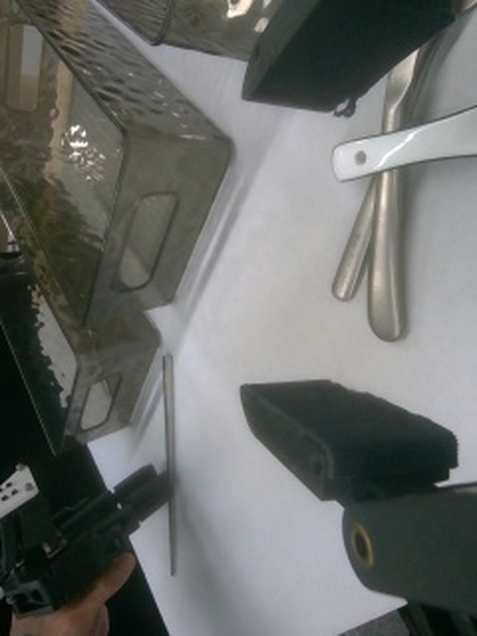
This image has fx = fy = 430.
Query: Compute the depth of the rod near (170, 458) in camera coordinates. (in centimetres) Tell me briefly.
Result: The camera is 41.4 centimetres from the rod near (170, 458).
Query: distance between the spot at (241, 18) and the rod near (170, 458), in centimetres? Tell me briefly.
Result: The distance is about 35.6 centimetres.
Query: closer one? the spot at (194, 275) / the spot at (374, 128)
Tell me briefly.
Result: That would be the spot at (374, 128).
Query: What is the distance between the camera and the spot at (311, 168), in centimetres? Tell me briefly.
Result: It's 22.8 centimetres away.
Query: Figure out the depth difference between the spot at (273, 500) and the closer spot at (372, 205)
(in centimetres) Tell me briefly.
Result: It's 10.7 centimetres farther away.
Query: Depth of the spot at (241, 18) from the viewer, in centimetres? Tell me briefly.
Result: Roughly 19.3 centimetres.
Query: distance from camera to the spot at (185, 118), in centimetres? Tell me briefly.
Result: Approximately 26.3 centimetres.
